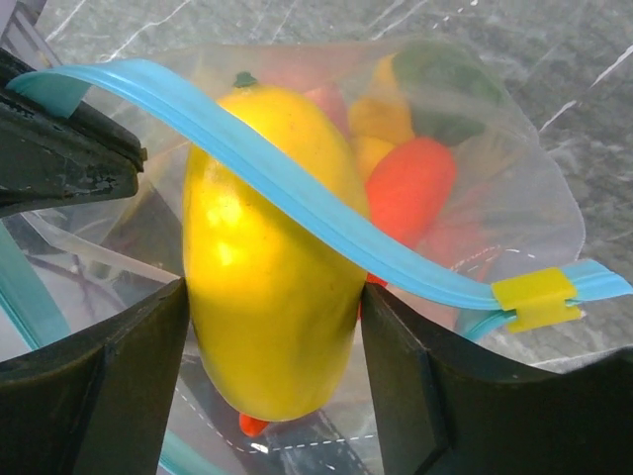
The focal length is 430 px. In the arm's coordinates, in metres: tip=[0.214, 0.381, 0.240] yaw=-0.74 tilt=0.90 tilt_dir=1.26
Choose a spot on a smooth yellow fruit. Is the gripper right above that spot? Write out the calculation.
Smooth yellow fruit: pixel (274, 286)
Where the gripper would land: (276, 289)
Offset right in the image: about 0.015 m
Offset up in the image: about 0.007 m
Image right, in the arm's axes = (cos(yaw), sin(yaw)) = (cos(-0.74), sin(-0.74)) = (0.738, -0.674)
Image up, in the arm's axes = (-sin(yaw), cos(yaw)) = (0.674, 0.738)
Move = offset right * image right + offset up * image up = 0.015 * (0.738, -0.674) + 0.007 * (0.674, 0.738) = (0.016, -0.005) m
Target = tip + move = (0.214, 0.381) + (0.016, -0.005) = (0.230, 0.376) m
Distance to move = sqrt(0.016^2 + (-0.005)^2) = 0.017 m
Lined up (within 0.02 m)? 0.017 < 0.02, so yes
